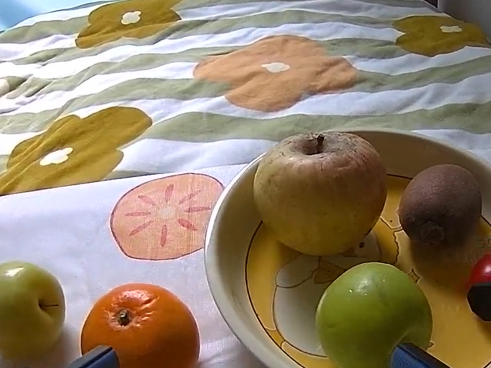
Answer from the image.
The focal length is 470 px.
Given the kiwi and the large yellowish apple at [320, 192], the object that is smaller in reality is the kiwi.
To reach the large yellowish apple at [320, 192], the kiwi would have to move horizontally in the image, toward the left.
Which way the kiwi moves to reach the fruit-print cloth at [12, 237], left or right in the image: left.
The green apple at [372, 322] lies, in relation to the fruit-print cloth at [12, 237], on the right side of it in the image.
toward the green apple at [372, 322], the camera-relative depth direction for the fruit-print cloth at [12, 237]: closer
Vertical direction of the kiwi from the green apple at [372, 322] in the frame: up
